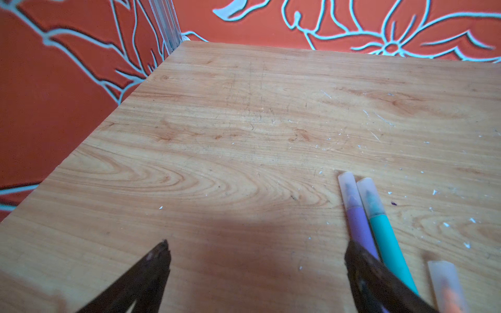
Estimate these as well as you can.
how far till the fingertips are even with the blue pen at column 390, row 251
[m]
0.029 m

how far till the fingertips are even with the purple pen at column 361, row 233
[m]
0.042 m

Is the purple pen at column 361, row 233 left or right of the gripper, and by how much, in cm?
9.2 cm to the right

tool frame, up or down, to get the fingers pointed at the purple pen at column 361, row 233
down

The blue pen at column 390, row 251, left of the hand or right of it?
right

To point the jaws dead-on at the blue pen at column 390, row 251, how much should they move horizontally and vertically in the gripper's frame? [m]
0.110 m to the right; 0.043 m down

